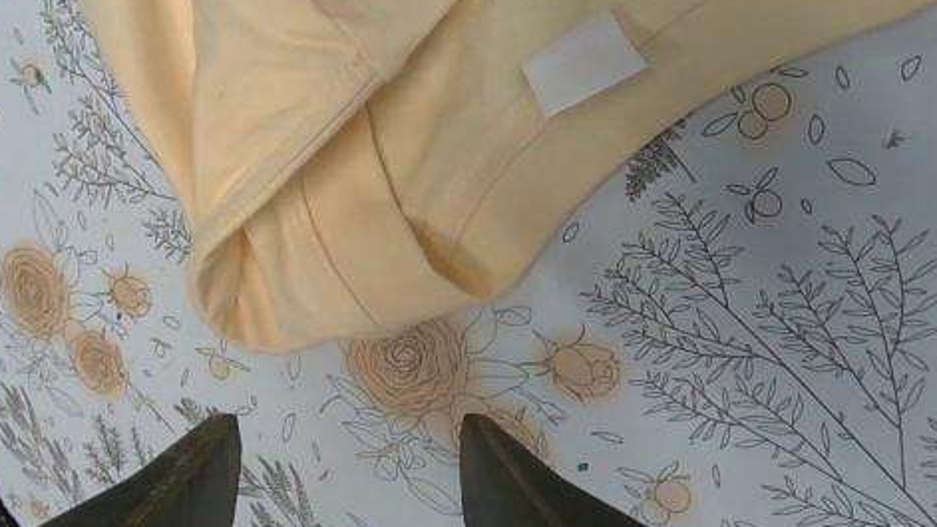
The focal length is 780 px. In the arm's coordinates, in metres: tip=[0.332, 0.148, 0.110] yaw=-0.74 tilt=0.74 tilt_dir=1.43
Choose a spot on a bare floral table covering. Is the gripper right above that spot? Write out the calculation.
Bare floral table covering: pixel (741, 349)
Where the gripper would land: (503, 315)
Gap right in the image ~ 0.065 m
Gap up in the image ~ -0.002 m
Image right, in the arm's axes = (cos(yaw), sin(yaw)) = (cos(-0.74), sin(-0.74)) = (0.738, -0.674)
Image up, in the arm's axes = (-sin(yaw), cos(yaw)) = (0.674, 0.738)
Move = gap right * image right + gap up * image up = 0.065 * (0.738, -0.674) + (-0.002) * (0.674, 0.738) = (0.047, -0.045) m
Goal = tip + move = (0.332, 0.148) + (0.047, -0.045) = (0.379, 0.103) m
Length of the move = sqrt(0.047**2 + (-0.045)**2) = 0.065 m
Lined up (within 0.02 m)? 0.065 >= 0.02, so no
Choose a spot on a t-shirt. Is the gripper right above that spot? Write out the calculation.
T-shirt: pixel (317, 20)
Where the gripper would land: (503, 315)
Gap right in the image ~ -0.042 m
Gap up in the image ~ 0.080 m
Image right, in the arm's axes = (cos(yaw), sin(yaw)) = (cos(-0.74), sin(-0.74)) = (0.738, -0.674)
Image up, in the arm's axes = (-sin(yaw), cos(yaw)) = (0.674, 0.738)
Move = gap right * image right + gap up * image up = -0.042 * (0.738, -0.674) + 0.080 * (0.674, 0.738) = (0.023, 0.087) m
Goal = tip + move = (0.332, 0.148) + (0.023, 0.087) = (0.355, 0.235) m
Length of the move = sqrt(0.023**2 + 0.087**2) = 0.090 m
Lined up (within 0.02 m)? 0.090 >= 0.02, so no
